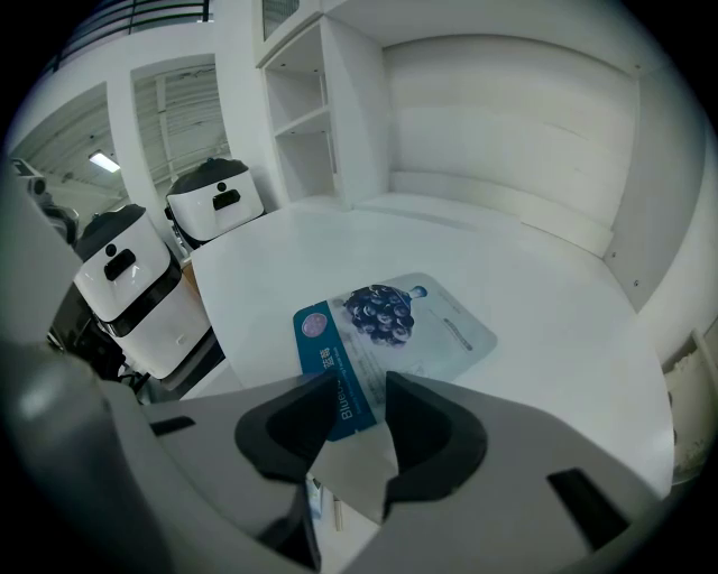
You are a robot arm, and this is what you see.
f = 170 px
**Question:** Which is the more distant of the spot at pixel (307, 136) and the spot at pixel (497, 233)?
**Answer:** the spot at pixel (307, 136)

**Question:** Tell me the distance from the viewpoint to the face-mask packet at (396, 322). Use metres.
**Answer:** approximately 0.139 m

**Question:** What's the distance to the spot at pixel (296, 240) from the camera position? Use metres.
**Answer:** approximately 0.299 m

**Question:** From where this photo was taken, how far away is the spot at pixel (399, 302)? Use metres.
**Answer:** approximately 0.156 m

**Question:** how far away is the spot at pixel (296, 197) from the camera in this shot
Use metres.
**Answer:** approximately 0.555 m

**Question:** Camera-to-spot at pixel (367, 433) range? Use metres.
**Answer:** approximately 0.083 m

